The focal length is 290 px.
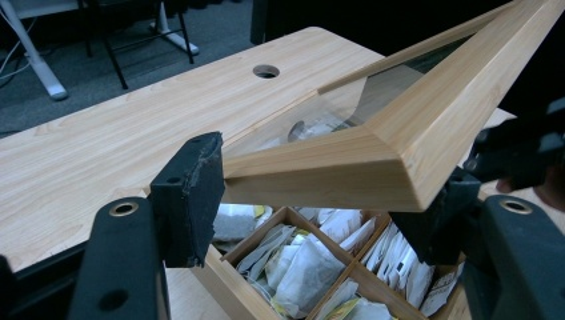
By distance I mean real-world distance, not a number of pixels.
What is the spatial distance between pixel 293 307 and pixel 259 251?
0.046 m

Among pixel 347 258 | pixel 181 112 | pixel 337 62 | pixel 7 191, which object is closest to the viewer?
pixel 347 258

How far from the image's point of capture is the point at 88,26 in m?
1.853

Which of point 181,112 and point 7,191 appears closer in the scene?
point 7,191

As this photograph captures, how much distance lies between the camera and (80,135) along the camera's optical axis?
37.6 cm

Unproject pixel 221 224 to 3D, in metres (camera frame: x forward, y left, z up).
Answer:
(0.234, 0.049, -0.052)

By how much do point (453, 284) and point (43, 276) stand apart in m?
0.244

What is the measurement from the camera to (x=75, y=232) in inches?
11.22

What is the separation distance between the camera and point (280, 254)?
0.221 meters

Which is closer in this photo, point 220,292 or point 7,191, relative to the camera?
point 220,292

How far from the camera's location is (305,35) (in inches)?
25.85

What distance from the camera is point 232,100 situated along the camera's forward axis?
1.510 ft

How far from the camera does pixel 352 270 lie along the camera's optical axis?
0.217 meters

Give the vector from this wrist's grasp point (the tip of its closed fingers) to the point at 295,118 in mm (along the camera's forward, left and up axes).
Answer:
(209, -4, 49)

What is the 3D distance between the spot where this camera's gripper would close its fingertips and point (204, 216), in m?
0.044

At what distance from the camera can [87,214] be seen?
0.300 m

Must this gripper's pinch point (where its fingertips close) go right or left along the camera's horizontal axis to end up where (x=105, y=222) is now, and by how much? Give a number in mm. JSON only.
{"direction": "left", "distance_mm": 51}

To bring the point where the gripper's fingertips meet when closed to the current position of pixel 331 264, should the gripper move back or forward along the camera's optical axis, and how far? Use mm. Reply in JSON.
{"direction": "forward", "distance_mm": 105}

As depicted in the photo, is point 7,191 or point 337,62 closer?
point 7,191

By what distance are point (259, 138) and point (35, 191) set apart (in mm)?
253

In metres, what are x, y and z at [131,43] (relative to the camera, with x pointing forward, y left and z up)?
(1.880, 0.991, 0.766)

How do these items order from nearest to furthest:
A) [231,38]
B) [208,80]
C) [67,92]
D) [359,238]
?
1. [359,238]
2. [208,80]
3. [67,92]
4. [231,38]

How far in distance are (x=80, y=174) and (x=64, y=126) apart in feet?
0.327

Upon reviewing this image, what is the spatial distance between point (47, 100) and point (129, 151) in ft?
4.822

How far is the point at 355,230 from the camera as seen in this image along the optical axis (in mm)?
261

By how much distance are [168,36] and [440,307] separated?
2147mm

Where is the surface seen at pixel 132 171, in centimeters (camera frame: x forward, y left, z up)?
(34.5, 18.0, -1.3)
